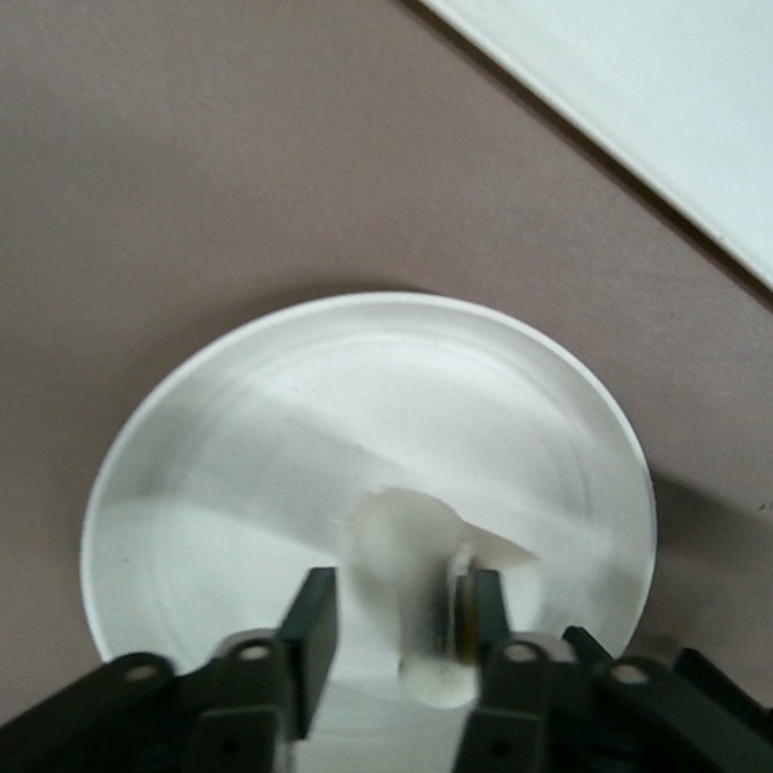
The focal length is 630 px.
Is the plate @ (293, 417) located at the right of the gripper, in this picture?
no

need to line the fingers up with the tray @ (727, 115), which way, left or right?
right

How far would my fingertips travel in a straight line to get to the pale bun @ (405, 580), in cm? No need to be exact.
2

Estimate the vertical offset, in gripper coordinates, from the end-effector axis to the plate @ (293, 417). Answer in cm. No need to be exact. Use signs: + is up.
5

